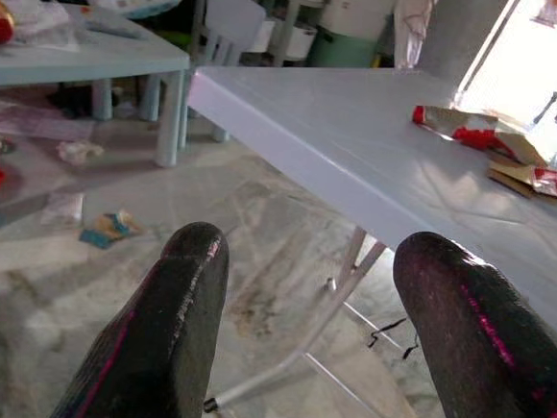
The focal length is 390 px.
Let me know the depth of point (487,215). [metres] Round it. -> It's roughly 0.36 metres from the lens.
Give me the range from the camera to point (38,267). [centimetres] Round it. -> Approximately 102 centimetres.
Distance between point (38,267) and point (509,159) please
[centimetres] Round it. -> They're about 108 centimetres apart.
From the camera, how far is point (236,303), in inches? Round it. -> I'd estimate 43 inches.
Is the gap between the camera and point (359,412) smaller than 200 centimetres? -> Yes.
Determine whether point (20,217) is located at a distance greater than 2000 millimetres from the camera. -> No.
